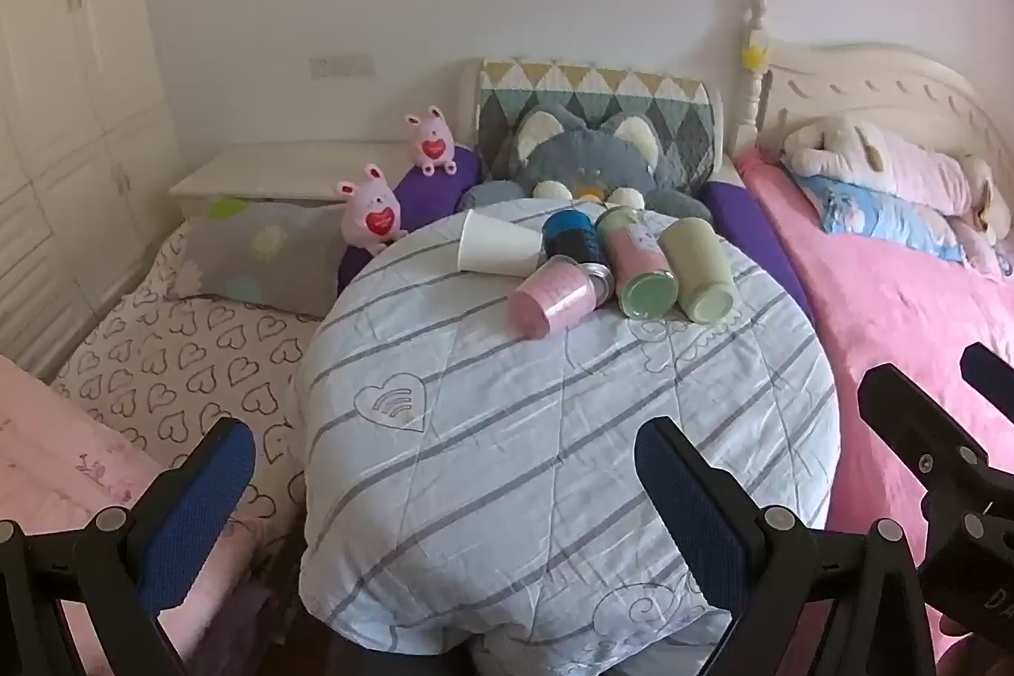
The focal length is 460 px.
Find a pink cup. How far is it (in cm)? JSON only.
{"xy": [557, 294], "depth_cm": 42.2}
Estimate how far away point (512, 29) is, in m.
1.214
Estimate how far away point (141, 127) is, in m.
1.576
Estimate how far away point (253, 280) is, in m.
1.169
